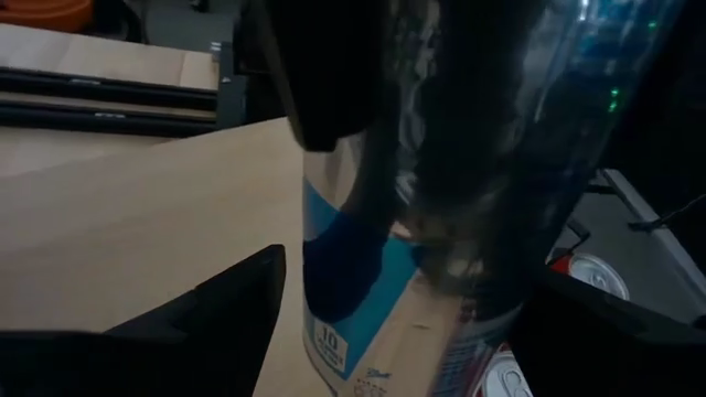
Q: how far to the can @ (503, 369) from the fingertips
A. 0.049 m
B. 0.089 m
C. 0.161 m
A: C.
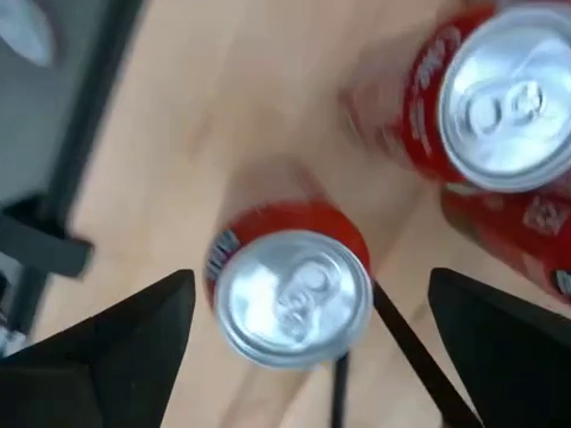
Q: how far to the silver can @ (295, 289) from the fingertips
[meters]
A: 0.020 m.
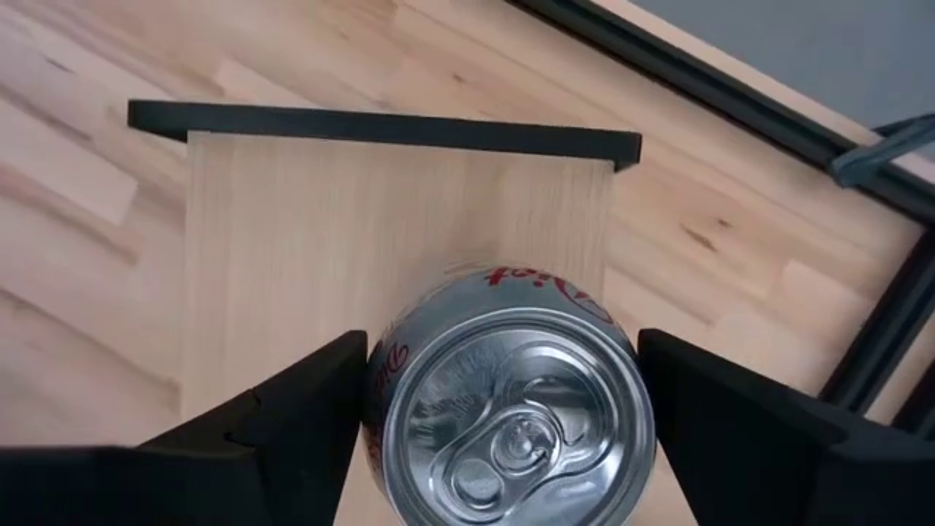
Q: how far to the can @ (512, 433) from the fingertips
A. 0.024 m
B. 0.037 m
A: A.
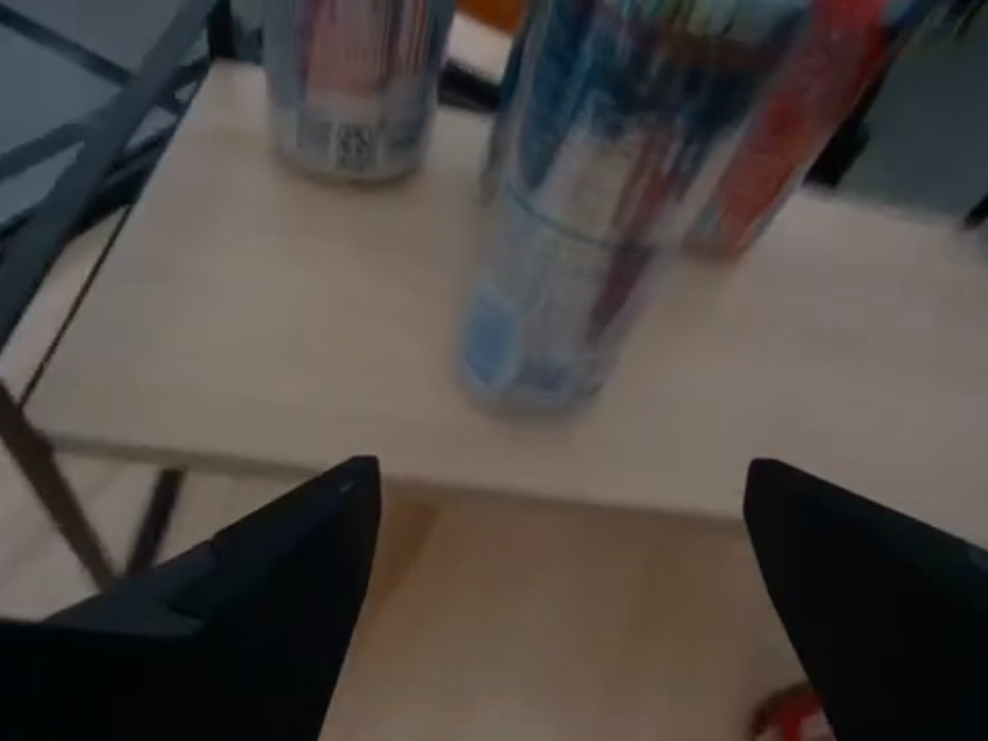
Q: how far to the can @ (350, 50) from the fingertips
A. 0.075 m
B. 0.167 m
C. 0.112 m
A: B.
